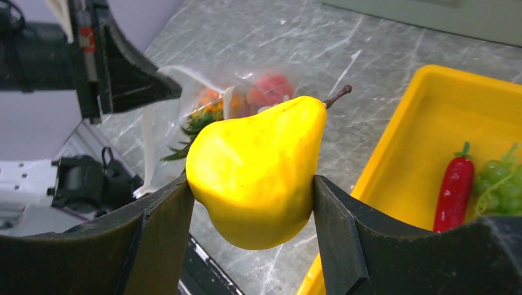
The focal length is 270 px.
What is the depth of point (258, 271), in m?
0.40
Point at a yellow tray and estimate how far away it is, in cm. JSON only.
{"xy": [459, 107], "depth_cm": 36.2}
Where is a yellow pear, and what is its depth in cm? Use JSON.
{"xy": [252, 157], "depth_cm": 12.3}
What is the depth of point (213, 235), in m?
0.45
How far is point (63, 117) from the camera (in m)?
0.67
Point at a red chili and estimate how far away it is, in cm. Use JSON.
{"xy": [457, 181], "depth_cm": 31.6}
